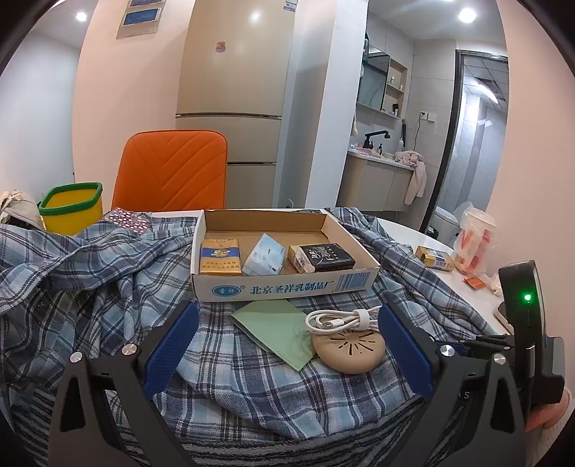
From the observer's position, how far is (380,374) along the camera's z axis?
0.605 ft

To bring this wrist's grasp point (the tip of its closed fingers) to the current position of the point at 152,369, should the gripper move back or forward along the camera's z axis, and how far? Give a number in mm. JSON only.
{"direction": "back", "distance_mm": 71}

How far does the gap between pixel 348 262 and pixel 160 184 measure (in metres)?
0.505

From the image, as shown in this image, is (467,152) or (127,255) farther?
(467,152)

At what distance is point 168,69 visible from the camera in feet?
3.209

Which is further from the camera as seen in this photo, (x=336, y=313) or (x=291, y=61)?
(x=291, y=61)

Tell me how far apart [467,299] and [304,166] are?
1238mm

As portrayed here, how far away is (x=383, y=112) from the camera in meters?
1.634

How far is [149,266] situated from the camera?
0.921ft

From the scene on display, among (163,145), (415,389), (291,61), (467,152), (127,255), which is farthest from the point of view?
(467,152)

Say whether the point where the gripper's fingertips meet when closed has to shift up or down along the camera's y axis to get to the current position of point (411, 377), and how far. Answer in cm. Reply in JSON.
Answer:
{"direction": "down", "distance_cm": 2.0}

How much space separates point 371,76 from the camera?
1.449 m

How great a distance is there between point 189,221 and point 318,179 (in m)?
1.068

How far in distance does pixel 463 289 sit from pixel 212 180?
1.988ft

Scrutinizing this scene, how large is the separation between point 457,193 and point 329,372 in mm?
3595

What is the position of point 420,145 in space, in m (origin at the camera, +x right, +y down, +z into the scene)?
(1.284, -0.904, 1.699)

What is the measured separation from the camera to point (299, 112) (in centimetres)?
134.9

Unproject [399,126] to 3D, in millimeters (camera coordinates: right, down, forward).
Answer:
(1136, -1144, 1810)

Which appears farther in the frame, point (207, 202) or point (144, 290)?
point (207, 202)

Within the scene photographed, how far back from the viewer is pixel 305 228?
435 millimetres

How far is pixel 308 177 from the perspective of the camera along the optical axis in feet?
4.367

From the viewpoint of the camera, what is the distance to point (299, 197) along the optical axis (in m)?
1.478

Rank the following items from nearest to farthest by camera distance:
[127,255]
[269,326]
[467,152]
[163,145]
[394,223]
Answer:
[269,326]
[127,255]
[163,145]
[394,223]
[467,152]

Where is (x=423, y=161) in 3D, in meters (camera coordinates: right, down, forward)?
(1.229, -0.704, 1.618)

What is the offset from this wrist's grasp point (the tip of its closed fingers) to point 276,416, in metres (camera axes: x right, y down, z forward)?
(-0.008, 0.111, 0.009)

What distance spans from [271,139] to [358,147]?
40.18 inches

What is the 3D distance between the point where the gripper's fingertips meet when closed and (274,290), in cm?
12.3
